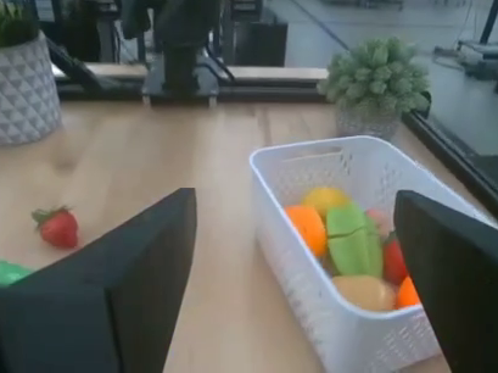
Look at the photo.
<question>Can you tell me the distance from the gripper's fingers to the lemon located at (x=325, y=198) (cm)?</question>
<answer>27.7</answer>
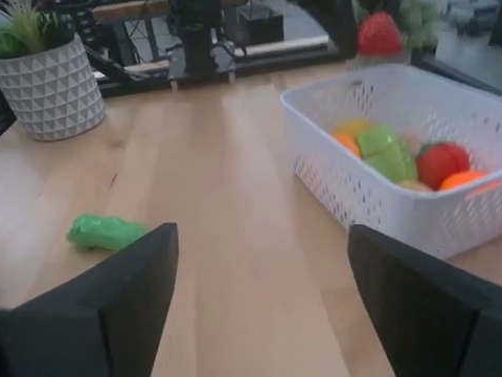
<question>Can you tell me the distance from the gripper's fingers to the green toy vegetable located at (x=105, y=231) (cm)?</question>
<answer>22.9</answer>
